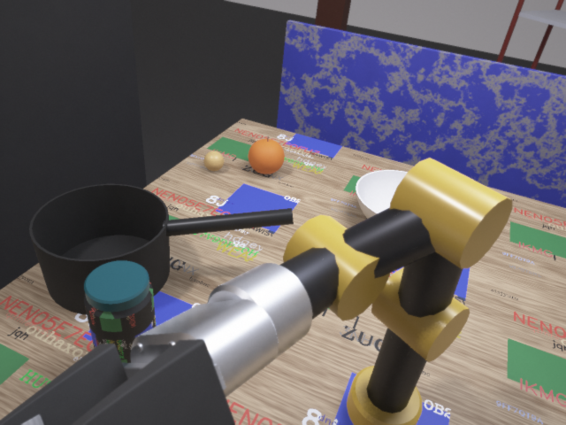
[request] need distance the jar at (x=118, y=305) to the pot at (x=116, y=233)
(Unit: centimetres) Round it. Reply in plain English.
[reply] From the jar at (x=118, y=305) to the pot at (x=116, y=233) it is 30 centimeters.
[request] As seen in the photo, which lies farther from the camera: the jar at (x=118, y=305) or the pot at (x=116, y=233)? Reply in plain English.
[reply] Comparing the jar at (x=118, y=305) with the pot at (x=116, y=233), the object at greater depth is the pot.
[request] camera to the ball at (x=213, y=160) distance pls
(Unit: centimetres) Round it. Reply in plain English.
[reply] The camera's distance to the ball at (x=213, y=160) comes out to 88 centimeters.
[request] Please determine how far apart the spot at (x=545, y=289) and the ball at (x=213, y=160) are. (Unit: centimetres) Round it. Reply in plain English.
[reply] In the real scene, the spot at (x=545, y=289) and the ball at (x=213, y=160) are separated by 61 centimeters, point to point.
